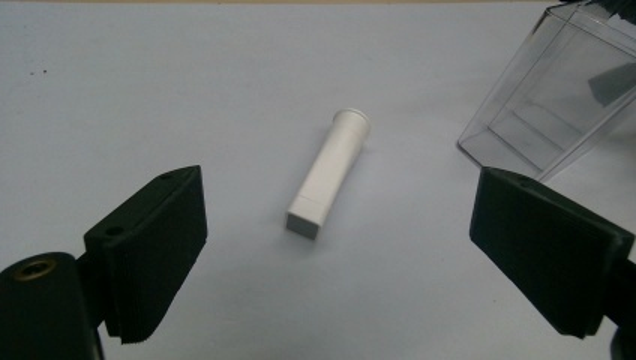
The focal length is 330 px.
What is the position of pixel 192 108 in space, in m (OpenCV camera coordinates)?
(-0.089, -0.051, 0.230)

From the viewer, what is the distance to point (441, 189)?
219 millimetres

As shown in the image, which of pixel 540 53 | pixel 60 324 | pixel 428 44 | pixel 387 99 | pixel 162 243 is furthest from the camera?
pixel 428 44

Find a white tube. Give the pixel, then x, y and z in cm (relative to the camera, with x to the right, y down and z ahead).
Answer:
[330,171], at (0.7, -0.5, 18.5)

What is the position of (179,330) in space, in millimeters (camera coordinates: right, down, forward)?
(-61, 66, 143)

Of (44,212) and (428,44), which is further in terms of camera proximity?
(428,44)

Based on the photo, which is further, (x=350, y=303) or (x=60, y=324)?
(x=350, y=303)

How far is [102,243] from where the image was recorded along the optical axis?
6.2 centimetres

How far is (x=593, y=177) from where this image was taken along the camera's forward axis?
0.26 metres

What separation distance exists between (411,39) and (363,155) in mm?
191

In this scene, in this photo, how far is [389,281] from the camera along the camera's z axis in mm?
173

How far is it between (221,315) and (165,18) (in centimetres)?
27.7

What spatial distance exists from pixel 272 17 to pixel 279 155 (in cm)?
19.0

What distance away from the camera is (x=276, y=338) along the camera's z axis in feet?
0.48

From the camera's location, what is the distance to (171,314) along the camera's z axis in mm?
146

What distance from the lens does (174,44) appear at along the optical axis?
0.907 ft

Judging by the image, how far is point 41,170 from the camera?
18.1cm

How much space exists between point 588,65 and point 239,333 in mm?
224
